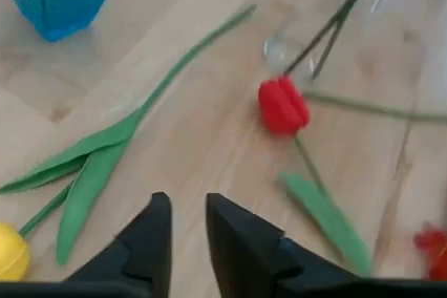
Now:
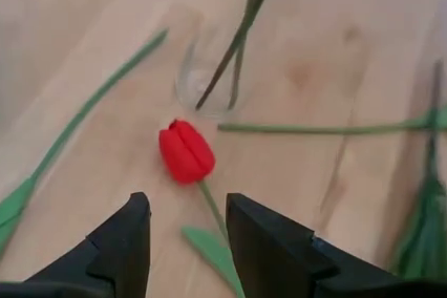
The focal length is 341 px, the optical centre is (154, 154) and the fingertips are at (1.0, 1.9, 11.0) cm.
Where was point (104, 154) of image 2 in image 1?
[203, 101]
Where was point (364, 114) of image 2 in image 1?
[423, 105]
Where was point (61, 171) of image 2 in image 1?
[165, 109]
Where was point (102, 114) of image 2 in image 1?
[199, 67]
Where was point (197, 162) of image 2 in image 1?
[299, 113]
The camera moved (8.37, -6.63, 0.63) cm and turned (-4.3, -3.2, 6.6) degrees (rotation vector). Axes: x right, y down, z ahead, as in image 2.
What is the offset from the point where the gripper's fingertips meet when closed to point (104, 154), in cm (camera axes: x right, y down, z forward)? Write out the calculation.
In image 1: (203, 101)
Lens distortion: small
Without the rotation = (203, 101) rotated by (4.3, 3.2, -6.6) degrees = (215, 67)
Shift in x = 215 - 104 = 111 px
Pixels from centre = 215 - 154 = 61 px
Depth = (focal length × move right - pixels from centre × move ahead) / shift = (341 × 8.37 - 61 × 0.63) / 111 = (2854.17 - 38.43) / 111 = 2815.74 / 111 = 25.4 cm
Right of the camera = (x - centre x) × depth / focal length = (104 - 154) × 25.4 / 341 = -3.7 cm
Down from the camera = (y - centre y) × depth / focal length = (154 - 154) × 25.4 / 341 = 0.0 cm
Offset = (right, down, depth) - fingertips = (-3.7, 0.0, 25.4) - (1.0, 1.9, 11.0) = (-4.7, -1.9, 14.4) cm
Between the fingers? no
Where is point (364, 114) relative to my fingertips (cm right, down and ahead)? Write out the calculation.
In image 1: (423, 105)
Lens distortion: small
Without the rotation = (423, 105) rotated by (4.3, 3.2, -6.6) degrees = (451, 42)
Shift in x = 451 - 364 = 87 px
Pixels from centre = 451 - 154 = 297 px
Depth = (focal length × move right - pixels from centre × move ahead) / shift = (341 × 8.37 - 297 × 0.63) / 87 = (2854.17 - 187.11) / 87 = 2667.06 / 87 = 30.7 cm
Right of the camera ≈ 19.1 cm
Down from the camera ≈ -3.6 cm
Offset = (right, down, depth) - fingertips = (19.1, -3.6, 30.7) - (1.0, 1.9, 11.0) = (18.1, -5.5, 19.7) cm
Between the fingers? no
